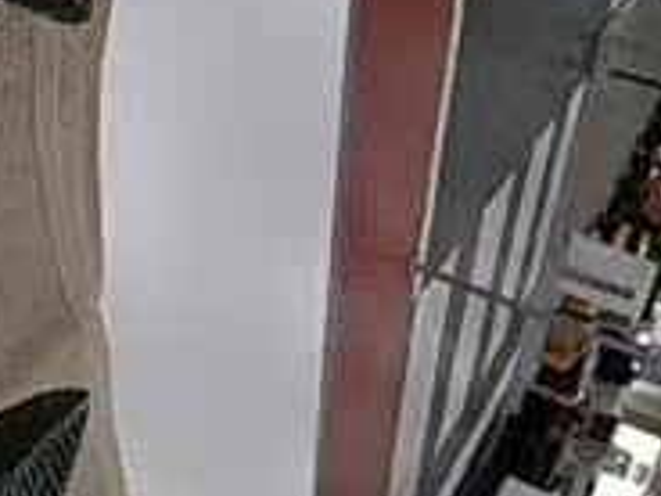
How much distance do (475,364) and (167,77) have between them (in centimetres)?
593.4

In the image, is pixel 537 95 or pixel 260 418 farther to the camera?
pixel 537 95

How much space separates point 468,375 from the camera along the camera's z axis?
6047 millimetres

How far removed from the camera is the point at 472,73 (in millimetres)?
3561

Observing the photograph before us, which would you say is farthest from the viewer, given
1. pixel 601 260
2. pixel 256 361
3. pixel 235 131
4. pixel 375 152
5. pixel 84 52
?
pixel 601 260

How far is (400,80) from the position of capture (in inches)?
110.17

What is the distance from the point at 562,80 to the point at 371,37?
3.56 m

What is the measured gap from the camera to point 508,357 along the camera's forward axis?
24.248 ft

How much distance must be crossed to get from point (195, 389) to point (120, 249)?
0.478 ft

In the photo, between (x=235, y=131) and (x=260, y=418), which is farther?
(x=260, y=418)

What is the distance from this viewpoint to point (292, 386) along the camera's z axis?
0.64 meters

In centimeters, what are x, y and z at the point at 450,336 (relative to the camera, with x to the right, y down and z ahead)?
(78.4, 56.3, 500.9)

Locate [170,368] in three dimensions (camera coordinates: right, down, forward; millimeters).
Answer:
(-94, 71, 477)

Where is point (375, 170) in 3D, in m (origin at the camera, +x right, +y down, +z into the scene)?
(0.171, -0.287, 2.866)

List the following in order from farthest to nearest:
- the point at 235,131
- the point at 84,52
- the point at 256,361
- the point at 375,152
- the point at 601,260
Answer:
the point at 601,260, the point at 375,152, the point at 256,361, the point at 235,131, the point at 84,52

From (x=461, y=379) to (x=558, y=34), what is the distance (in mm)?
2578

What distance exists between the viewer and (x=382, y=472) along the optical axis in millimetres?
4630

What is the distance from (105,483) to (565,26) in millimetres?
5162

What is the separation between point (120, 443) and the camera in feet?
1.51

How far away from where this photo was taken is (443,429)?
5.76 m

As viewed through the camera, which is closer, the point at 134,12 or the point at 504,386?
the point at 134,12

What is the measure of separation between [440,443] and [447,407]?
1.175 ft

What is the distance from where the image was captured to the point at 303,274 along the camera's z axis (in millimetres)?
583
